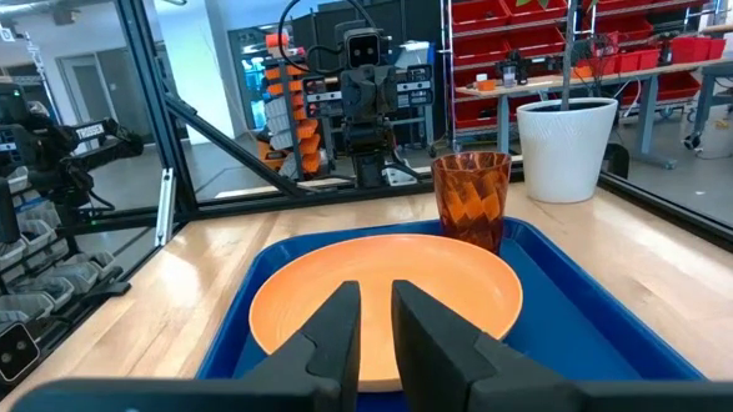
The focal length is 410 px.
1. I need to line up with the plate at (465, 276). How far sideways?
About 4.8 inches to the right.
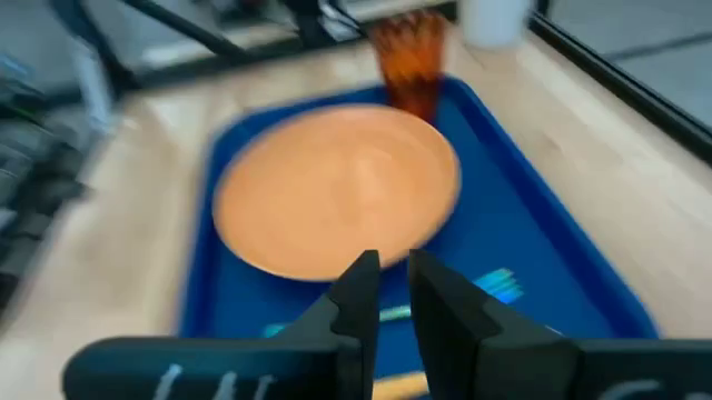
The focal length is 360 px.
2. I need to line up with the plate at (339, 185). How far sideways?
About 1.2 inches to the left.
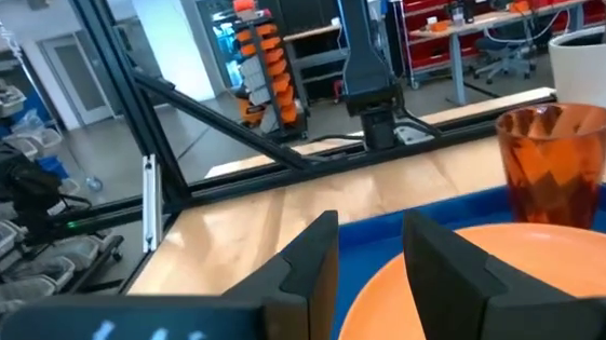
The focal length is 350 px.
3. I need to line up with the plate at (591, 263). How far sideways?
About 7.1 inches to the right.
